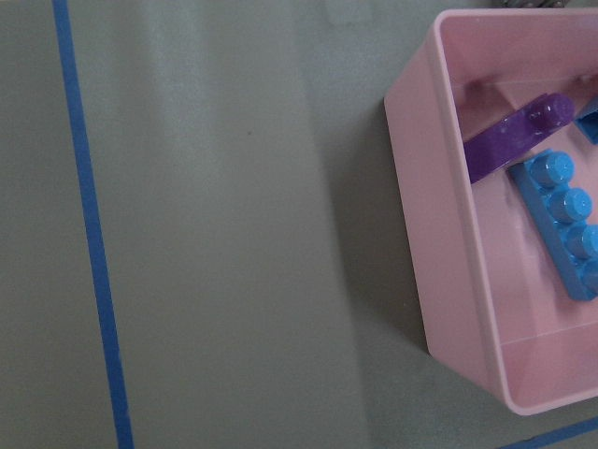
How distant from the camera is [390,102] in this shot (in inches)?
13.57

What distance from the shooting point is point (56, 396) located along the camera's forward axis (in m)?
0.288

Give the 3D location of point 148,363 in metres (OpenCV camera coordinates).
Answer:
(-0.105, 0.095, 0.302)

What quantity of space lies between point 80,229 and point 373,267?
0.216 meters

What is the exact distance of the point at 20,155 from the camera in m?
0.298

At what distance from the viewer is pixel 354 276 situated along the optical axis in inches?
13.34

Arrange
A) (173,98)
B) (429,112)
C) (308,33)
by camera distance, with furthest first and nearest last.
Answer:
1. (308,33)
2. (173,98)
3. (429,112)

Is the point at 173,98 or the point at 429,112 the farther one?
the point at 173,98

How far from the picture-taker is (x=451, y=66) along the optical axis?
0.336 meters

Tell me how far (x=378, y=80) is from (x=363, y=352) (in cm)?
21.9

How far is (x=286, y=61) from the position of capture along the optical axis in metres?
0.345

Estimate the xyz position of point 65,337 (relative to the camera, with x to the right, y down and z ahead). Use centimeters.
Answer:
(-15.8, 7.4, 29.3)

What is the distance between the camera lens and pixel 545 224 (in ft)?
1.197

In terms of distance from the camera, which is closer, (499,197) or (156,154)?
(156,154)

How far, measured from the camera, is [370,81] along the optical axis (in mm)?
358

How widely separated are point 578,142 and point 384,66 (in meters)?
0.196

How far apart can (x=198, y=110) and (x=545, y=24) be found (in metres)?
0.250

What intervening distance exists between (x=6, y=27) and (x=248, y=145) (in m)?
0.187

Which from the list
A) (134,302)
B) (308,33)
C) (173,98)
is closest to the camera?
(134,302)

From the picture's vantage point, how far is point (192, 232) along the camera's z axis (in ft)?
1.040

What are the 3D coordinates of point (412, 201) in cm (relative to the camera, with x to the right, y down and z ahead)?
(8.6, -1.9, 33.0)

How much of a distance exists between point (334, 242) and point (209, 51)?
0.175m

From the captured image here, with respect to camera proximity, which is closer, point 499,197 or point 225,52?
point 225,52
